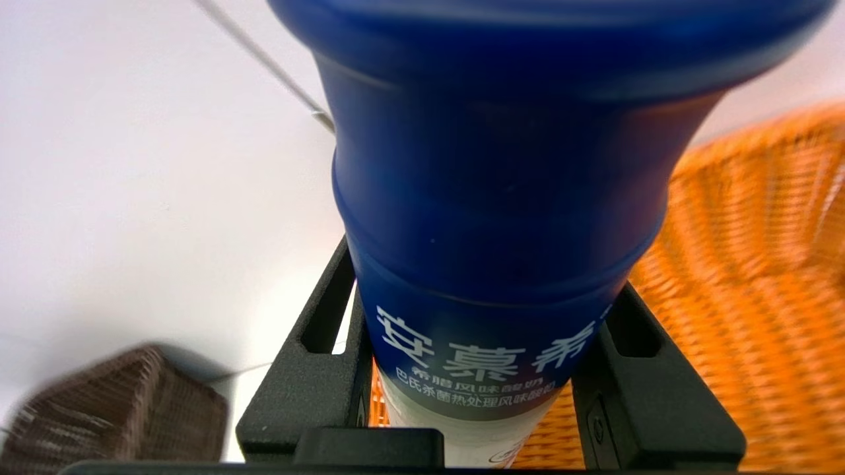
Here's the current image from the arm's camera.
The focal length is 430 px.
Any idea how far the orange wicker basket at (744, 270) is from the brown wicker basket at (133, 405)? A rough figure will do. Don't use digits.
twenty-four inches
